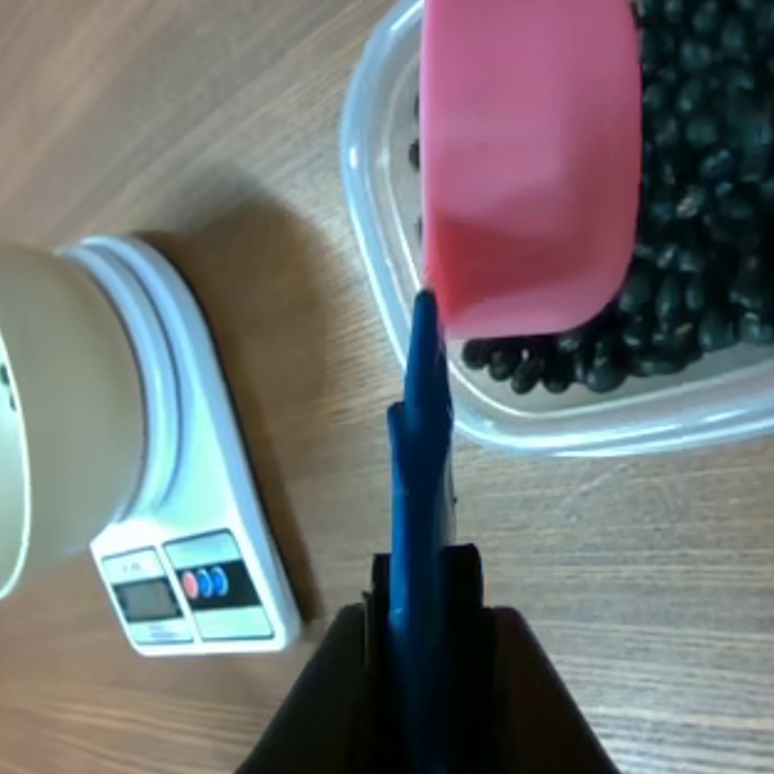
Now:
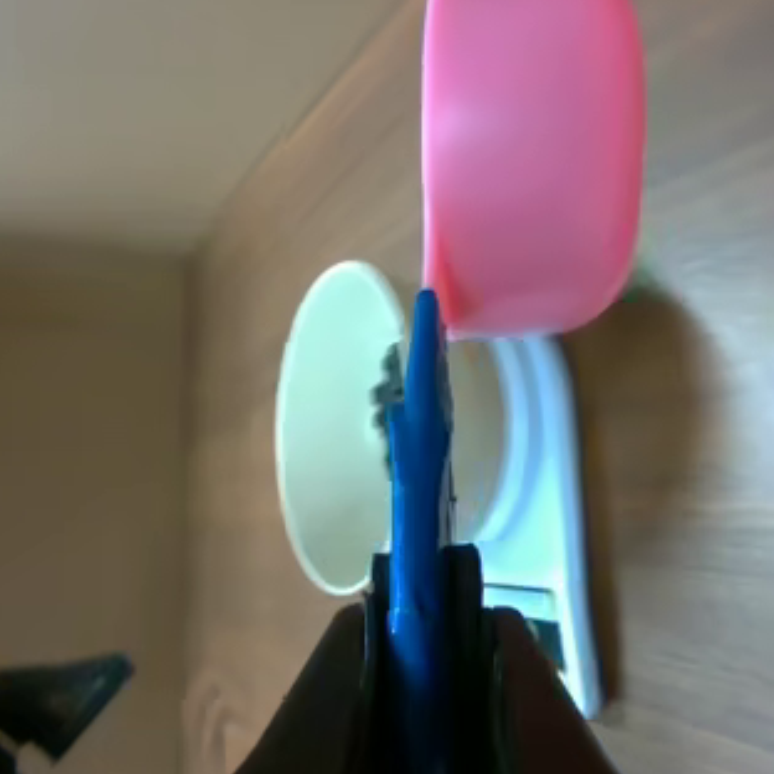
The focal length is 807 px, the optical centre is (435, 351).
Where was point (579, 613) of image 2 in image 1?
[261, 544]
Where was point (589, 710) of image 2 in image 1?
[292, 635]
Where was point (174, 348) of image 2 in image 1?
out of view
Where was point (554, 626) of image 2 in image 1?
[239, 562]
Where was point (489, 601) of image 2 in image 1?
[176, 559]
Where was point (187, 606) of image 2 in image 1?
out of view
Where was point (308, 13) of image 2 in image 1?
out of view
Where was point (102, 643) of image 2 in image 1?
out of view
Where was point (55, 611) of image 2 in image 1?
out of view
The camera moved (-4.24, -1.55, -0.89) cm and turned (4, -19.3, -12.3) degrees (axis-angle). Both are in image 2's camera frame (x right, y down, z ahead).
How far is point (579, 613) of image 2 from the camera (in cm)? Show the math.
In image 1: (261, 544)
Lens distortion: small
Corrected for the turn = (261, 544) rotated by (-4, 19.3, 12.3) degrees = (490, 587)
Parallax in x = 490 - 579 = -89 px
Pixels from centre = 490 - 435 = 55 px
Depth = (focal length * move right - pixels from centre * move ahead) / parallax = (807 * (-4.24) - 55 * (-0.89)) / (-89) = (-3421.68 - (-48.95)) / (-89) = -3372.73 / (-89) = 37.9 cm
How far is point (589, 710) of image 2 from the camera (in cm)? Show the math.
In image 1: (292, 635)
Lens distortion: small
Corrected for the turn = (292, 635) rotated by (-4, 19.3, 12.3) degrees = (500, 687)
Parallax in x = 500 - 589 = -89 px
Pixels from centre = 500 - 435 = 65 px
Depth = (focal length * move right - pixels from centre * move ahead) / parallax = (807 * (-4.24) - 65 * (-0.89)) / (-89) = (-3421.68 - (-57.85)) / (-89) = -3363.83 / (-89) = 37.8 cm
